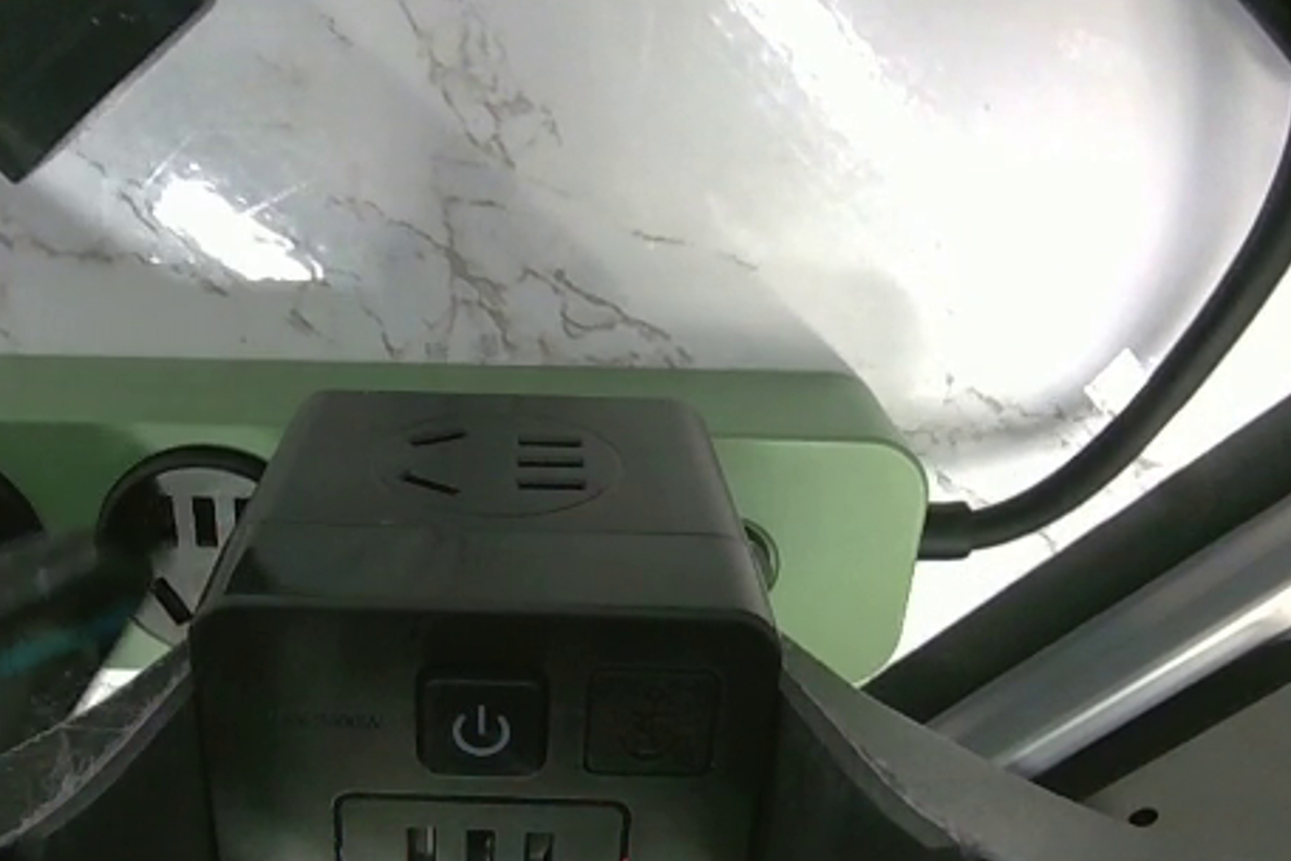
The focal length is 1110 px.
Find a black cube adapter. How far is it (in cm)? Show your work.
Position in the image: (485, 641)
Opposite edges: (202, 702), (771, 719)
Size in pixels = √((771 - 202)² + (719 - 702)²) = 569 px
True size ≈ 5.7 cm
Distance = focal length · true size / size in pixels = 1110 · 5.7 / 569 = 11.1 cm
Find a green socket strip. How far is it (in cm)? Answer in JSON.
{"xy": [819, 465], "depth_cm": 16.7}
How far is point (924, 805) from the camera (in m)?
0.082
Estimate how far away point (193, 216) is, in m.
0.177
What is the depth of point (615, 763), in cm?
11.3
